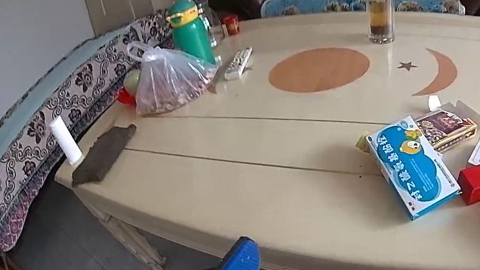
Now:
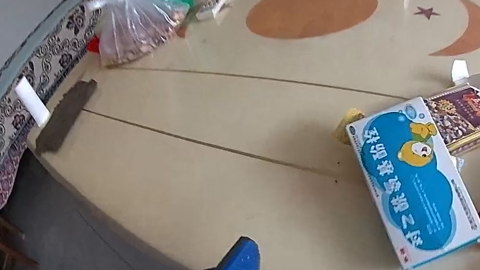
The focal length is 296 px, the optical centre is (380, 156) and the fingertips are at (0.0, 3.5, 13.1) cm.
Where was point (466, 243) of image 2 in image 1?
[449, 195]
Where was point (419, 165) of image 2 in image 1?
[413, 153]
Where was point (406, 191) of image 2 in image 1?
[407, 168]
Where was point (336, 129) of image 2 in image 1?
[356, 144]
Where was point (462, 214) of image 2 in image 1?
[443, 178]
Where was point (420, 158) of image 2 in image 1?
[414, 149]
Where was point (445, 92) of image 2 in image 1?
[425, 116]
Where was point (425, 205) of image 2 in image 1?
[420, 175]
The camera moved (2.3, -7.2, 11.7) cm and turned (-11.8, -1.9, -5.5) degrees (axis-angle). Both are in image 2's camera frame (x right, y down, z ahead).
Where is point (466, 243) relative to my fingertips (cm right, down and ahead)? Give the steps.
In image 1: (449, 195)
Lens distortion: small
Corrected for the turn = (449, 195) rotated by (11.8, 1.9, 5.5) degrees = (458, 141)
Shift in y = 141 - 243 = -102 px
Pixels from centre = 141 - 156 = -15 px
Depth = (focal length × move down - pixels from centre × move ahead) / shift = (296 × (-7.2) - (-15) × 11.7) / (-102) = (-2131.2 - (-175.5)) / (-102) = -1955.7 / (-102) = 19.2 cm
Right of the camera ≈ 5.9 cm
Down from the camera ≈ 6.0 cm
From the fingertips = (right, down, depth) - fingertips = (5.9, 6.0, 19.2) - (0.0, 3.5, 13.1) = (5.9, 2.5, 6.1) cm
Would the fingertips close on that exact spot? no
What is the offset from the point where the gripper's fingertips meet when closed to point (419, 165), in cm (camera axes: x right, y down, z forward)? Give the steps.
In image 1: (413, 153)
Lens distortion: small
Corrected for the turn = (413, 153) rotated by (11.8, 1.9, 5.5) degrees = (427, 95)
Shift in y = 95 - 165 = -70 px
Pixels from centre = 95 - 156 = -61 px
Depth = (focal length × move down - pixels from centre × move ahead) / shift = (296 × (-7.2) - (-61) × 11.7) / (-70) = (-2131.2 - (-713.7)) / (-70) = -1417.5 / (-70) = 20.2 cm
Right of the camera = (x - centre x) × depth / focal length = (419 - 380) × 20.2 / 296 = 2.7 cm
Down from the camera = (y - centre y) × depth / focal length = (165 - 156) × 20.2 / 296 = 0.6 cm
From the fingertips = (right, down, depth) - fingertips = (2.7, 0.6, 20.2) - (0.0, 3.5, 13.1) = (2.7, -2.9, 7.1) cm
Would the fingertips close on that exact spot? no
